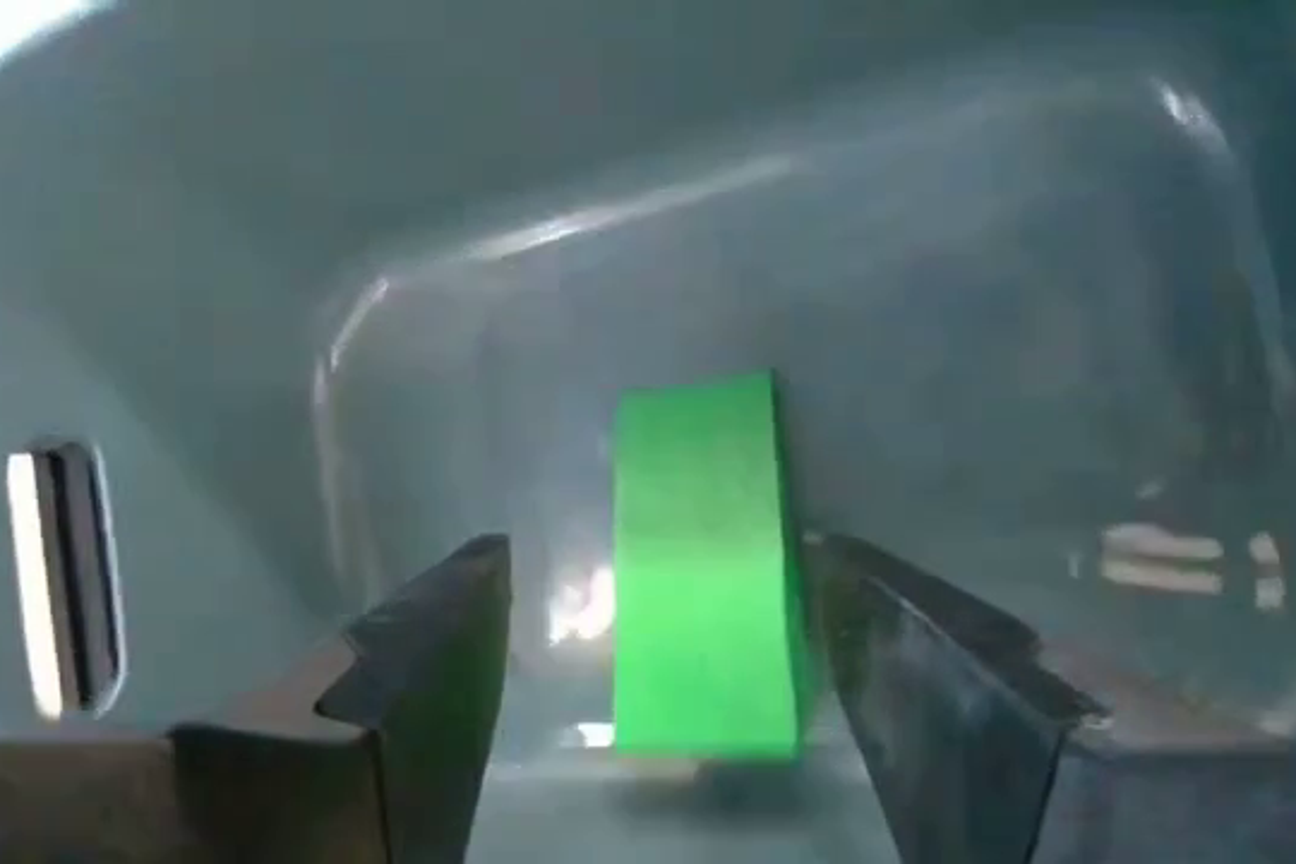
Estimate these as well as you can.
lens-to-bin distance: 5.3 in
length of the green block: 2.4 in
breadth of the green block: 1.2 in
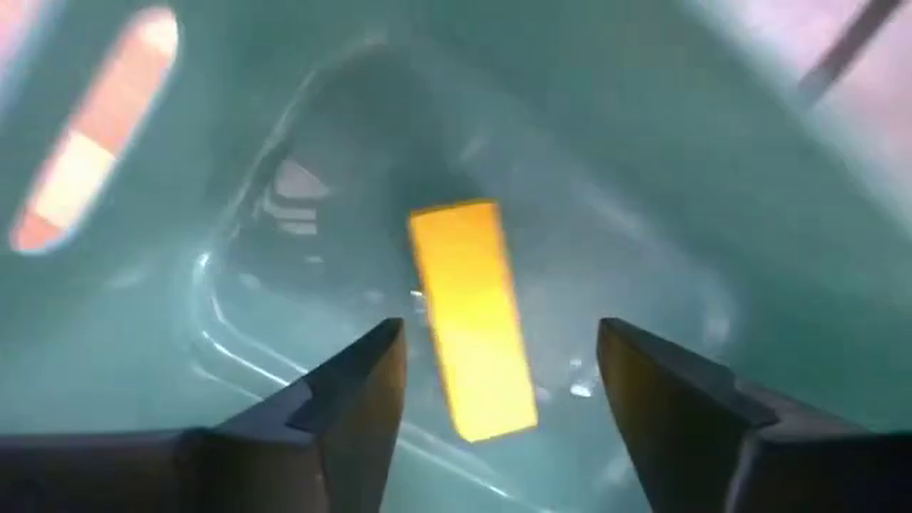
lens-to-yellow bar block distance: 5.5 in
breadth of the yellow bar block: 1.1 in
